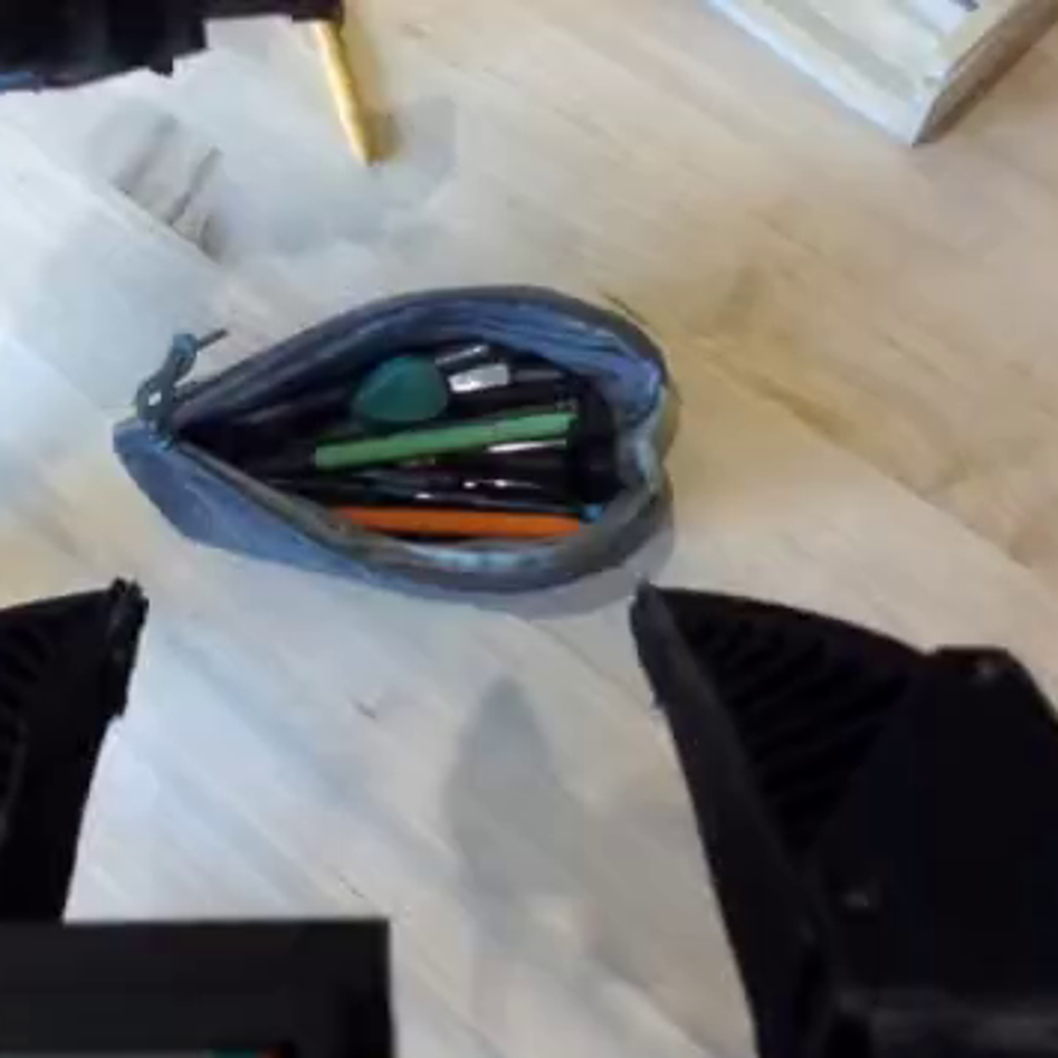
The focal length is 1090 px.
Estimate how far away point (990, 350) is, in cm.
44.7
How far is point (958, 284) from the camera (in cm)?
45.4
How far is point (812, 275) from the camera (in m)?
0.469
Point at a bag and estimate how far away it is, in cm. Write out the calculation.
Position in the image: (222, 505)
Endpoints: (114, 439), (660, 439)
Apparent size = 660 - 114 = 546 px
Real size ≈ 22.7 cm
Distance = focal length × real size / apparent size = 1090 × 22.7 / 546 = 45.3 cm
